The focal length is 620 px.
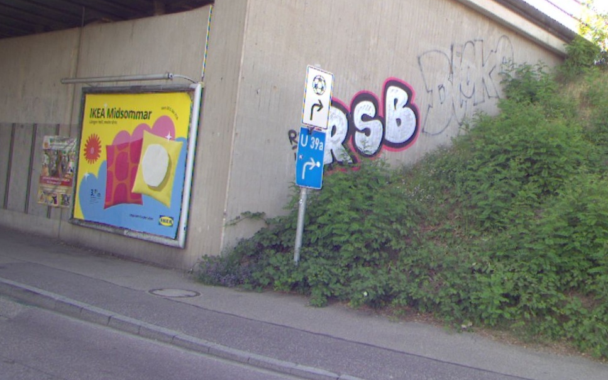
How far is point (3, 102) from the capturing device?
53.6 ft

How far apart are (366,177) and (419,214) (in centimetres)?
119

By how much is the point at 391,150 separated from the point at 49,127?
25.4ft

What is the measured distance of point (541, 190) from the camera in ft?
34.2

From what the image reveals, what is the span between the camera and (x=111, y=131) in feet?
41.9

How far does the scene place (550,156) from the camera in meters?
10.5

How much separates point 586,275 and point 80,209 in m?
9.89

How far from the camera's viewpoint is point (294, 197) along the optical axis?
11.1 metres

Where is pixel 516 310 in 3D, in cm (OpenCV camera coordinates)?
(272, 148, 763)

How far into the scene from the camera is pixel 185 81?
11427 millimetres

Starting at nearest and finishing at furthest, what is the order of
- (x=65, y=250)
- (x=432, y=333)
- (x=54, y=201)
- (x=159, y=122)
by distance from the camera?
(x=432, y=333), (x=159, y=122), (x=65, y=250), (x=54, y=201)

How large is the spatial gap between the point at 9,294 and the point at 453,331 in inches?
229

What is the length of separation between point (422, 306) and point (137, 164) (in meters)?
6.28

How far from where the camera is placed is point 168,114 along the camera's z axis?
454 inches

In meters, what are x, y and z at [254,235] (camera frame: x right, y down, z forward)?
(-0.83, 0.76, 10.78)

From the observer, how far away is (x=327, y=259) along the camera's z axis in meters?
10.1

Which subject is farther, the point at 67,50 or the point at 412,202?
the point at 67,50

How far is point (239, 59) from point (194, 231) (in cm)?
291

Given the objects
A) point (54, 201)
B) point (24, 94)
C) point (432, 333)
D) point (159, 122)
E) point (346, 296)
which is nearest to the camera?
point (432, 333)

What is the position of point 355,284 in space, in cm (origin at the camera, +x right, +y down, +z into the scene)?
(73, 126, 850)

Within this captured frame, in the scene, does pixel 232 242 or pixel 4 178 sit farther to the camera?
pixel 4 178

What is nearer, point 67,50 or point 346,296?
point 346,296

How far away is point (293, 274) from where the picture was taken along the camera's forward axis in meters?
9.53
